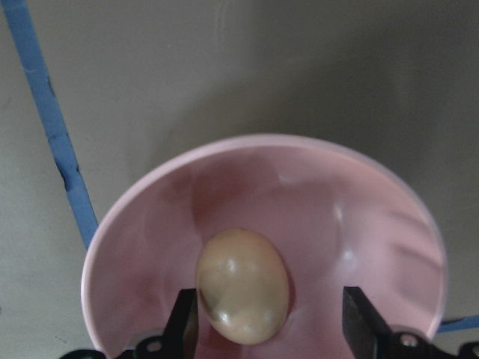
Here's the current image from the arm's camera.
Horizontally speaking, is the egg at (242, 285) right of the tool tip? no
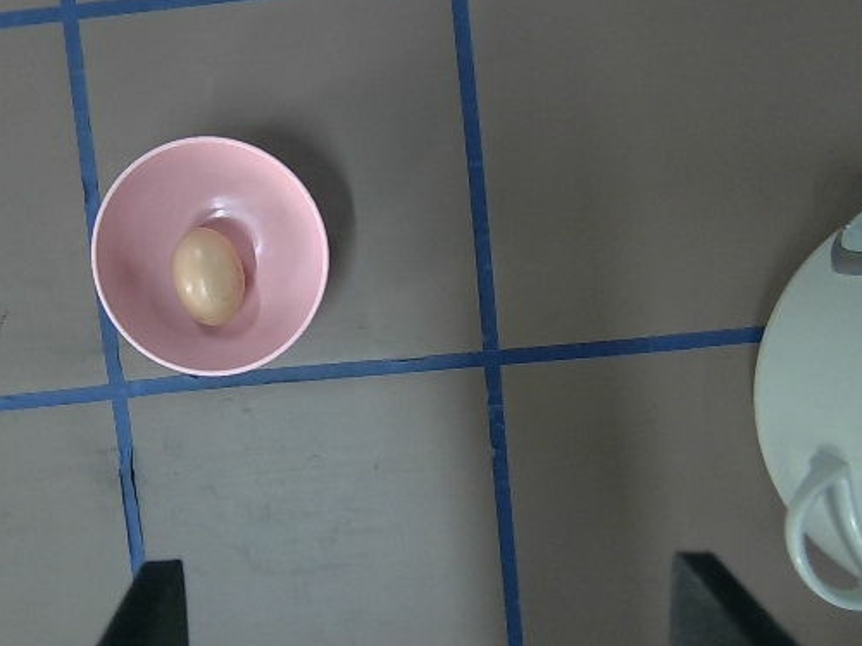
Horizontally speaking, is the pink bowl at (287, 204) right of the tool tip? no
